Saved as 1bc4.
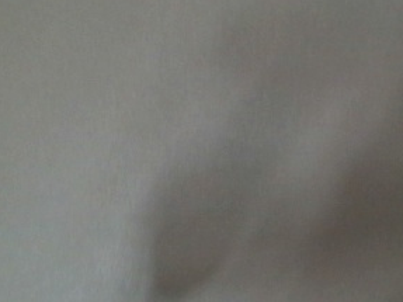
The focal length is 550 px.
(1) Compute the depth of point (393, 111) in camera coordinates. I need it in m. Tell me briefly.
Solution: 0.163 m from the camera.
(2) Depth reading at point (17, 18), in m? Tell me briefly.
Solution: The camera is 0.188 m from point (17, 18).
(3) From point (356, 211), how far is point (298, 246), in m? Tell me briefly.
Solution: Looks like 0.022 m.
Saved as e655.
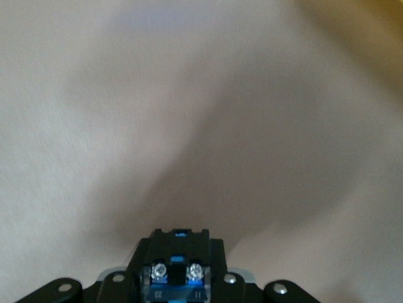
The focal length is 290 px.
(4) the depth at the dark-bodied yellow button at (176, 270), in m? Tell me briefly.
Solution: About 0.117 m from the camera.
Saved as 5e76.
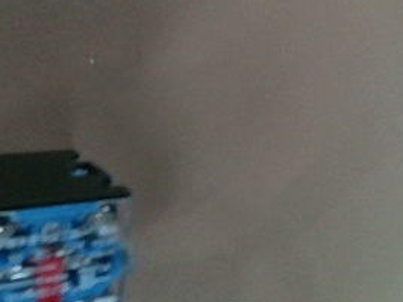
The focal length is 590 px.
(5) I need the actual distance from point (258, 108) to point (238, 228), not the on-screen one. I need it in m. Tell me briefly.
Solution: Approximately 0.037 m.
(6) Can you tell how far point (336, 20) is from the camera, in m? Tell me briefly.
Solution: I'd estimate 0.174 m.
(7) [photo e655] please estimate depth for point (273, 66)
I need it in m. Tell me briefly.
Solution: Maybe 0.156 m.
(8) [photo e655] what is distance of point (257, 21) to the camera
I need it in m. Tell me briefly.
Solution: About 0.150 m.
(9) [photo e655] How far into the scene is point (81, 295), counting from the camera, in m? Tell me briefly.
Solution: I'd estimate 0.114 m.
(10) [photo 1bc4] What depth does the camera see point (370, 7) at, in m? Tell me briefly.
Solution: Somewhere near 0.161 m.
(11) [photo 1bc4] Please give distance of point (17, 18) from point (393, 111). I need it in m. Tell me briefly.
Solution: About 0.126 m apart.
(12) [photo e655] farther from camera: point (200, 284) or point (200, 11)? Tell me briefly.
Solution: I'd go with point (200, 11).
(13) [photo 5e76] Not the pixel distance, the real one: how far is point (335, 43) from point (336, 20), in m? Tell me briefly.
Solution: roughly 0.007 m
